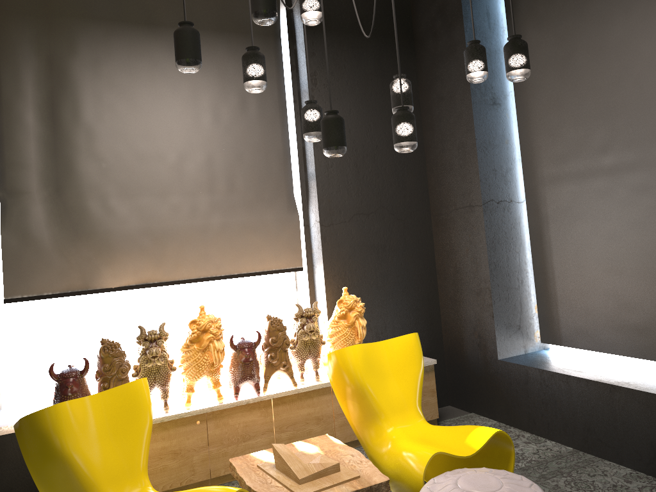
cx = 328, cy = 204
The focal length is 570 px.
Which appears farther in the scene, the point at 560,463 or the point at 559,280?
the point at 559,280

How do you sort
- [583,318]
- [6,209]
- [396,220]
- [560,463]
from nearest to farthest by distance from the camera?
[560,463] → [6,209] → [583,318] → [396,220]

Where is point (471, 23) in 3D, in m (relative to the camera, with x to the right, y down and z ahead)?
(1.16, -1.47, 4.60)

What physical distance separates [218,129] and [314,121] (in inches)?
61.4

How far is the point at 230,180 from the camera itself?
4.53 meters

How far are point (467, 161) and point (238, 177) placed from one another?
1.86 meters

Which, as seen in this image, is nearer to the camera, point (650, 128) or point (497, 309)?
point (650, 128)

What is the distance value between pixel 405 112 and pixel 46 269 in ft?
8.86

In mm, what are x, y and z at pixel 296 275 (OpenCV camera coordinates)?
(-278, 621, 4970)

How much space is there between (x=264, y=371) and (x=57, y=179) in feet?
6.46

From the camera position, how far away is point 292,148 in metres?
4.90

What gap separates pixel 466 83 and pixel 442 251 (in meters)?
1.44

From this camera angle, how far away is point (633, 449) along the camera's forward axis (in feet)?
11.1

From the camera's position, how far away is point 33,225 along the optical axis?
3884mm

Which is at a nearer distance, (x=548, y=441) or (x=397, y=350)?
(x=397, y=350)

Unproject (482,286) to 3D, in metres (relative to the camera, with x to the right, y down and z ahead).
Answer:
(1.23, 0.65, 4.52)

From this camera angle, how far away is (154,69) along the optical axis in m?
4.35

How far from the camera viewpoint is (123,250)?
4108 mm

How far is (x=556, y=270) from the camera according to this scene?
4388 mm

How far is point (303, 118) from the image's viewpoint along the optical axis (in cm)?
322

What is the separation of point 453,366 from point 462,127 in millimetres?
2048

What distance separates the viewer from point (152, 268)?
13.8 feet

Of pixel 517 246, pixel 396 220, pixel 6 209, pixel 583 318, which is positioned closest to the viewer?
pixel 6 209
